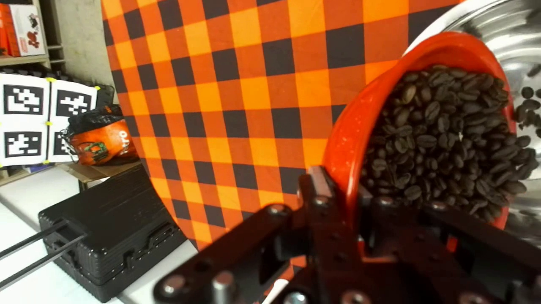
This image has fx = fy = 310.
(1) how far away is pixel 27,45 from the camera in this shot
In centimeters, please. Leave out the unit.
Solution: 178.4
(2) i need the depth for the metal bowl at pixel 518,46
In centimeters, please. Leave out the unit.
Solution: 24.6
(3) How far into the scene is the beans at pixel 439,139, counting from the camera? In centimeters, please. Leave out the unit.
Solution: 18.6
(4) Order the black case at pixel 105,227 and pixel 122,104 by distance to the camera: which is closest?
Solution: pixel 122,104
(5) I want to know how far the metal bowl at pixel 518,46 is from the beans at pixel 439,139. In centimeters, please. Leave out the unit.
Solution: 13.6
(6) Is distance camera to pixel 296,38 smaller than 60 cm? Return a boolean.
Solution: True
